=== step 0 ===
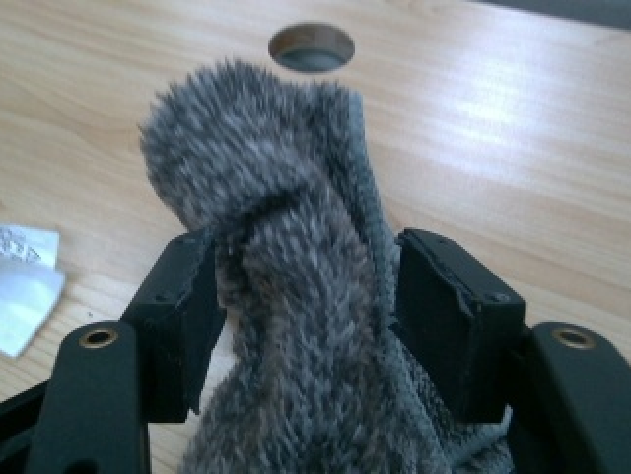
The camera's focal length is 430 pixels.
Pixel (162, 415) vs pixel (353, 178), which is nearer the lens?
Looks like pixel (162, 415).
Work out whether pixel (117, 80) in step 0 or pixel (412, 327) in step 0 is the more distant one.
Pixel (117, 80) in step 0 lies farther out.
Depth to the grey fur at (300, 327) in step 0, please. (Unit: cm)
8.4 centimeters from the camera.
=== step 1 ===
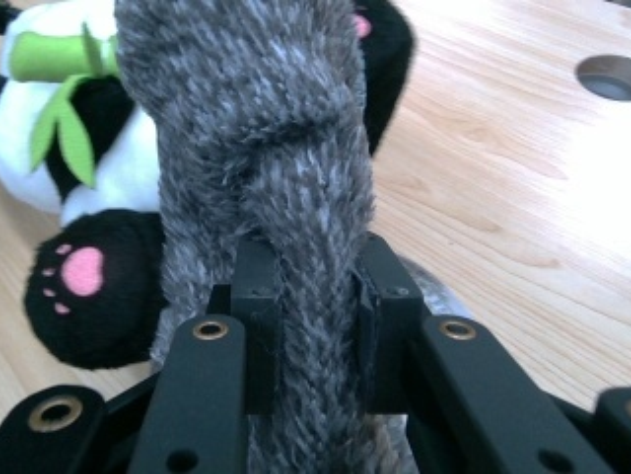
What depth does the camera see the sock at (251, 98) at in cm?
Estimated at 8.0 centimeters.
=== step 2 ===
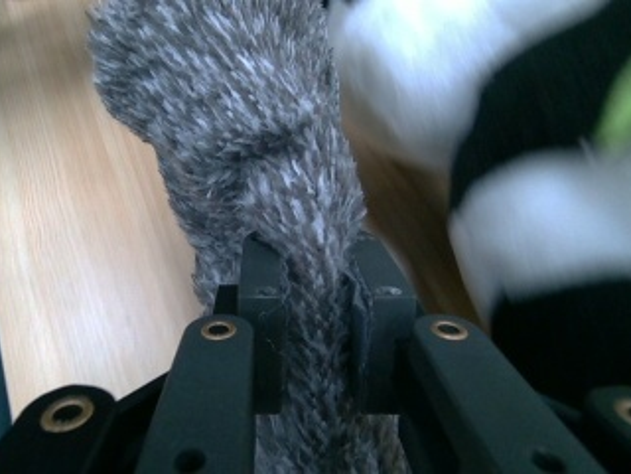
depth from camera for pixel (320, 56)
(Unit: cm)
Maybe 9.1 centimeters.
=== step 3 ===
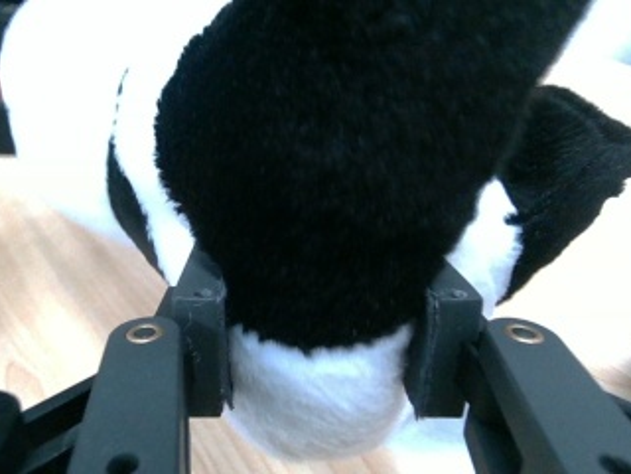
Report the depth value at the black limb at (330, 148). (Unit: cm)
That's 7.6 centimeters.
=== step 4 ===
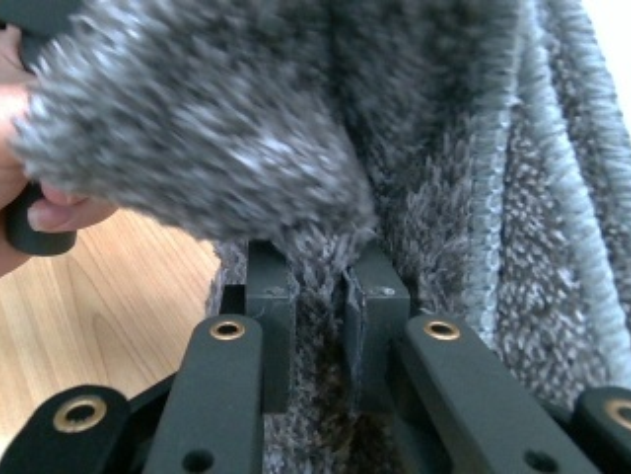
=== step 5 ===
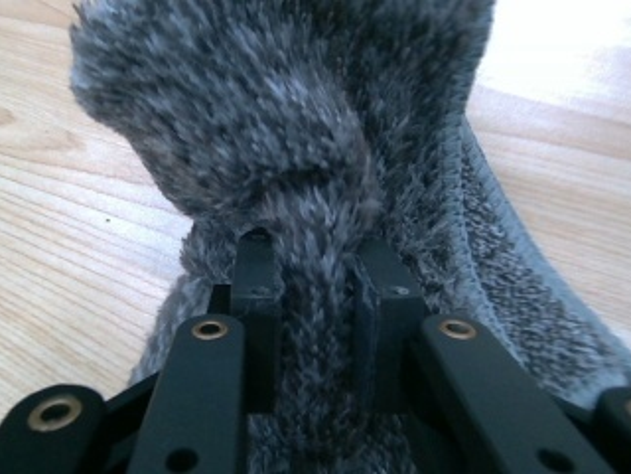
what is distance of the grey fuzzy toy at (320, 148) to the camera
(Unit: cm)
About 8.0 centimeters.
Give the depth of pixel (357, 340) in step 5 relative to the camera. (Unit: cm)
Its depth is about 8.1 centimeters.
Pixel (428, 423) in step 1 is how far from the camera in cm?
About 6.9 centimeters from the camera.
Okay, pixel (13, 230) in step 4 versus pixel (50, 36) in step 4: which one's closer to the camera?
Pixel (50, 36) in step 4 sits closer.
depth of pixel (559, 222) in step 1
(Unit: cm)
Estimated at 25.2 centimeters.
